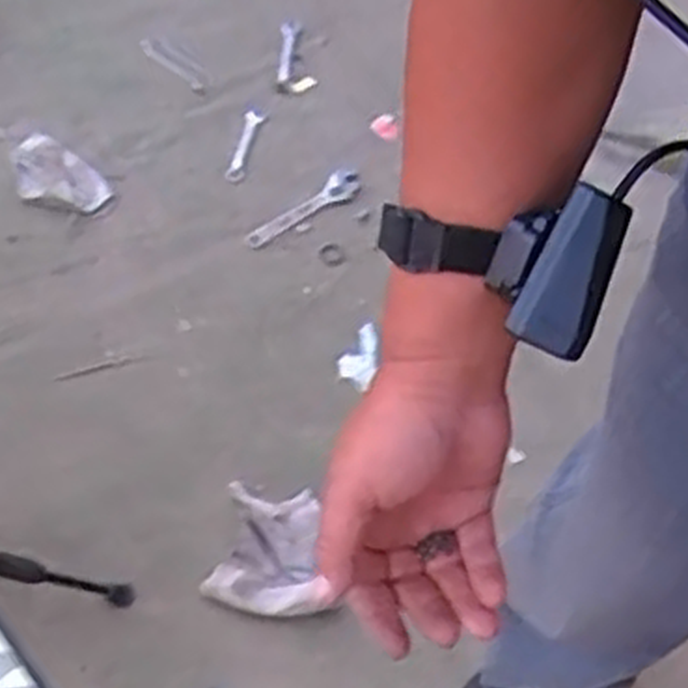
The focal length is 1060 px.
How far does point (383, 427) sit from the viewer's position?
0.47m

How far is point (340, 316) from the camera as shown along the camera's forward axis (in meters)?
1.35

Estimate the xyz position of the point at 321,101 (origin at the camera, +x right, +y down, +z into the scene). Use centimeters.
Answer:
(-3.2, -34.3, 152.1)

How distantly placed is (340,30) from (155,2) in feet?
0.89

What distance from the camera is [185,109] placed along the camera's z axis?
1.49 meters

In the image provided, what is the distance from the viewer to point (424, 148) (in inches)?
17.56

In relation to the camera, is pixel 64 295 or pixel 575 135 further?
pixel 64 295

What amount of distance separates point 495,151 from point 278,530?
810mm

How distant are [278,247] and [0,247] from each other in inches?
13.70

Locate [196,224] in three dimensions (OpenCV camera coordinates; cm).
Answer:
(-19.4, -15.6, 140.3)

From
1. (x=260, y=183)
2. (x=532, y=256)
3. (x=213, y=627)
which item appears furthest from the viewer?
(x=260, y=183)

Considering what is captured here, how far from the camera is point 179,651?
43.57 inches

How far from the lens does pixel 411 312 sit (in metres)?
0.47

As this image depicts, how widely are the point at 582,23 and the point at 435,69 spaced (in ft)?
0.20

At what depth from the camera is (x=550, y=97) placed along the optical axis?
43.2 cm

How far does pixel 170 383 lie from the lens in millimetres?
1311

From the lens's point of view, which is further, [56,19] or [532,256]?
[56,19]

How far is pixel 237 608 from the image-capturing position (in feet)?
3.76

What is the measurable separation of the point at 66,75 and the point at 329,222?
432 mm

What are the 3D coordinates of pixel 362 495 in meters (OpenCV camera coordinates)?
(0.008, 0.068, 0.477)

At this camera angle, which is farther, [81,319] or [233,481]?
[81,319]

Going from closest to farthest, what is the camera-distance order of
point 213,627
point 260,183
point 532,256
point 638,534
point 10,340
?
point 532,256, point 638,534, point 213,627, point 10,340, point 260,183

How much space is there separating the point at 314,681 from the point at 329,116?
2.612 ft
